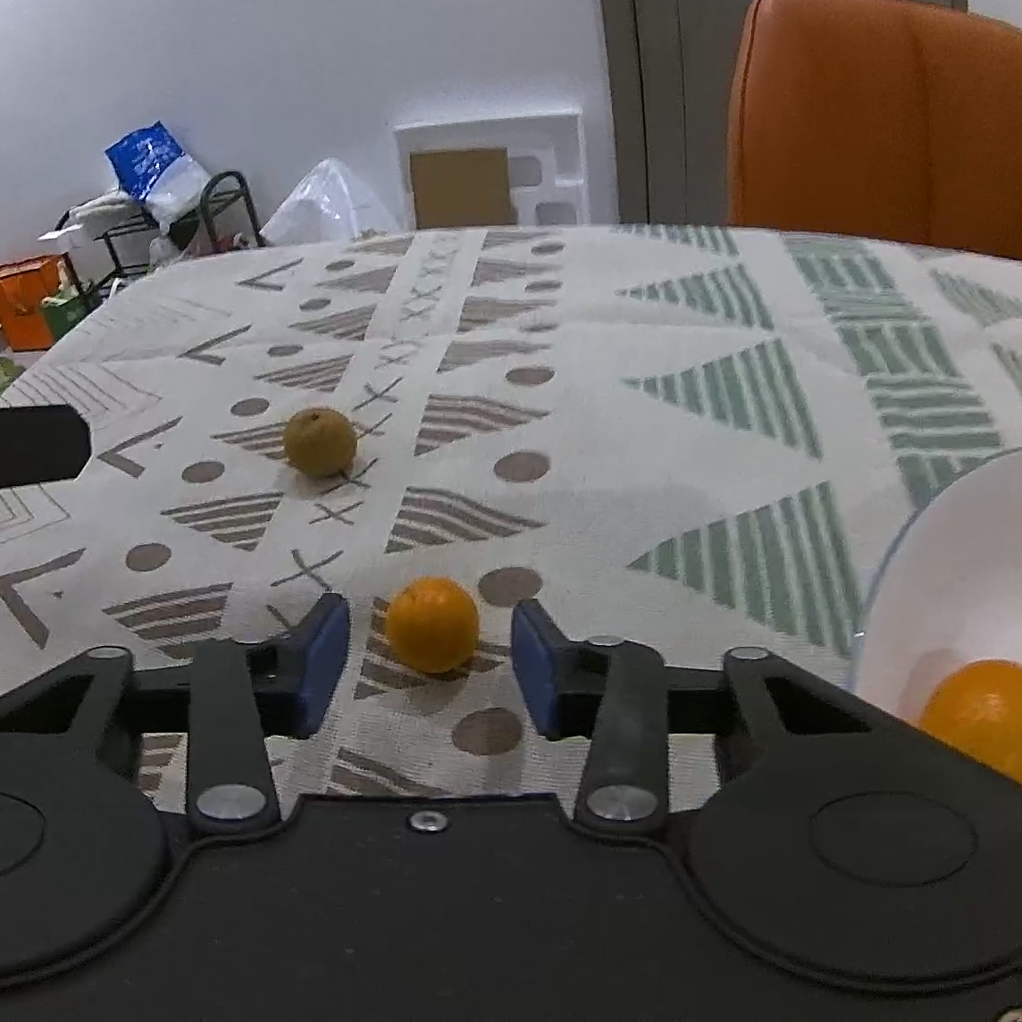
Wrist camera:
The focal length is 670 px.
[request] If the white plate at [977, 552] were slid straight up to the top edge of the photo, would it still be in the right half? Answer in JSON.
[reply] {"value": "yes"}
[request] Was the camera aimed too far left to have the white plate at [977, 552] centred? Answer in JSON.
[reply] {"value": "yes"}
